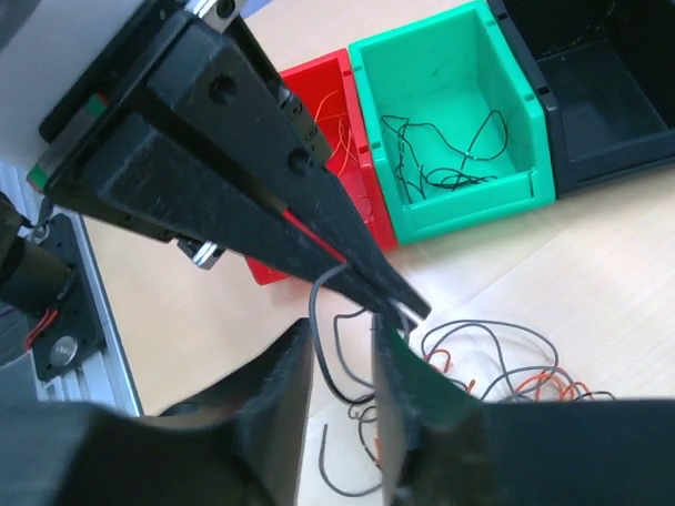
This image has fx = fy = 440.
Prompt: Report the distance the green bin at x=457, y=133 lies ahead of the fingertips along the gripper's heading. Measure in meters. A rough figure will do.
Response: Roughly 0.27 meters.

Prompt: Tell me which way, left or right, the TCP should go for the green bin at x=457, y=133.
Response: Right.

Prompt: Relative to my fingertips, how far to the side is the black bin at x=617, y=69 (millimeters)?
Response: Right by 238 millimeters.

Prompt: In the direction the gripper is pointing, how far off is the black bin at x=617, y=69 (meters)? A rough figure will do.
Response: Roughly 0.30 meters.

